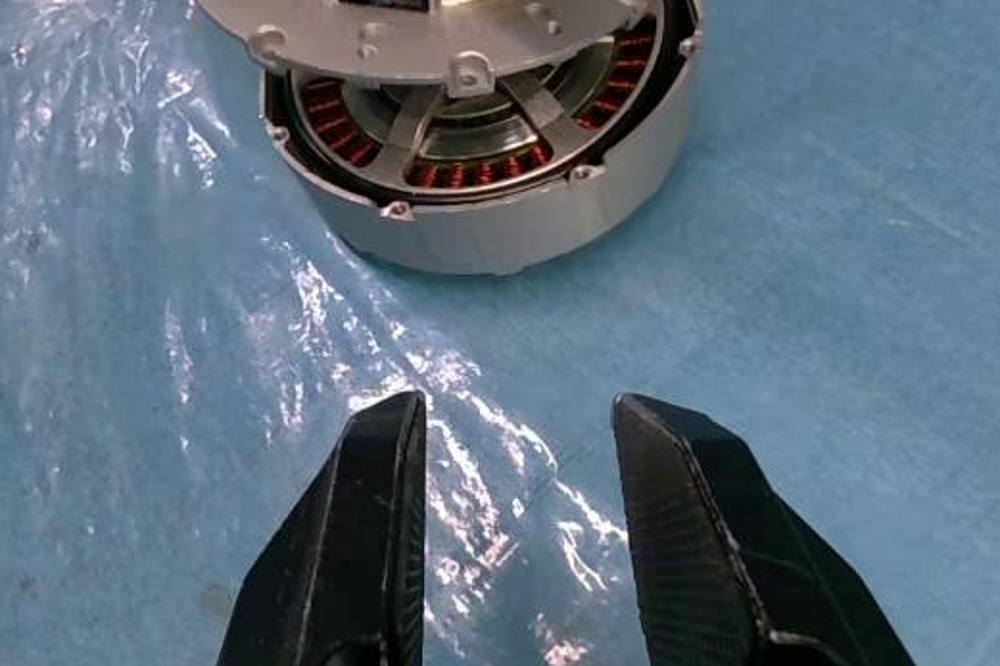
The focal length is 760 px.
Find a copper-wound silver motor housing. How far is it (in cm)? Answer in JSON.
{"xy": [476, 56], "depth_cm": 12.1}
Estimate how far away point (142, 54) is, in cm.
21.0
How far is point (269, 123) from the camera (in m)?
0.147
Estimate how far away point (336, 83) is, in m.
0.151
